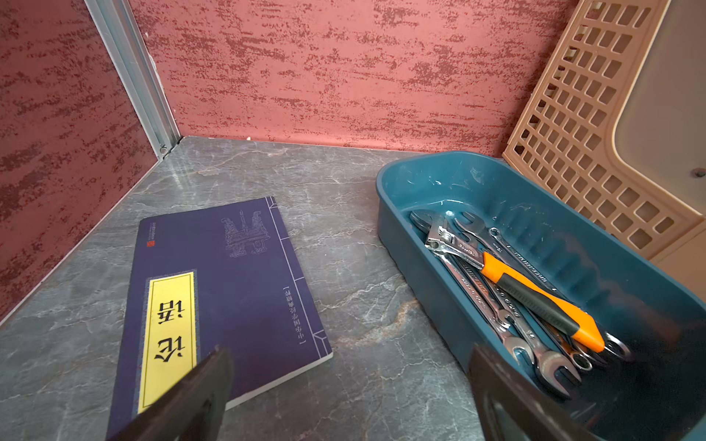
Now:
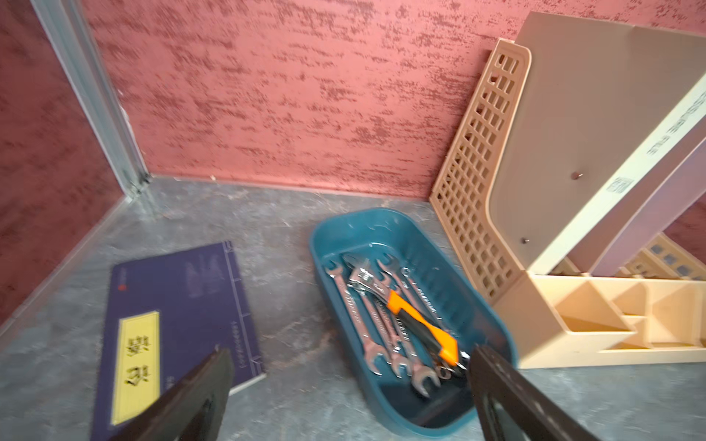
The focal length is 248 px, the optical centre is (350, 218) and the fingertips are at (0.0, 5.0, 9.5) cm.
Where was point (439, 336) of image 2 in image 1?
[569, 311]
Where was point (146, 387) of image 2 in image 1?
[179, 364]
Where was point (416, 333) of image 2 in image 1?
[530, 306]
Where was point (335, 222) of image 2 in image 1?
[405, 166]
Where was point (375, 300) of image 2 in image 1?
[463, 264]
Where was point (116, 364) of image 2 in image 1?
[142, 333]
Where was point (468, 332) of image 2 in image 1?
[606, 306]
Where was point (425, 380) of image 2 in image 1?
[558, 371]
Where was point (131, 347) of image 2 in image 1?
[161, 313]
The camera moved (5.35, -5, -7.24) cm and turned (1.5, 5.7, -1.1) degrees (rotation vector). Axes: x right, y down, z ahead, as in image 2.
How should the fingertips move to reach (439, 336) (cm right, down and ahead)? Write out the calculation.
Match in image 1: (569, 311)
Lens distortion: small
Corrected for the turn = (569, 311) rotated by (-1.5, -5.7, 1.1) degrees = (529, 315)
Shift in x = 529 − 439 = 90 px
Pixels from centre = 529 − 350 = 179 px
Depth = (focal length × move right − pixels from centre × move ahead) / shift = (248 × 5.35 − 179 × (-7.24)) / 90 = (1326.8 − (-1295.96)) / 90 = 2622.76 / 90 = 29.1 cm
Right of the camera ≈ 10.4 cm
Down from the camera ≈ 13.1 cm
Offset = (right, down, depth) − fingertips = (10.4, 13.1, 29.1) − (0.0, 5.0, 9.5) = (10.4, 8.1, 19.6) cm
Between the fingers? no
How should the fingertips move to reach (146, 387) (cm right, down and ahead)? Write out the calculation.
Match in image 1: (179, 364)
Lens distortion: small, but non-square pixels can throw off triangulation
Depth by eye ≈ 22.2 cm
Right of the camera ≈ -18.4 cm
Down from the camera ≈ 14.3 cm
Offset = (right, down, depth) − fingertips = (-18.4, 14.3, 22.2) − (0.0, 5.0, 9.5) = (-18.4, 9.3, 12.7) cm
Between the fingers? no
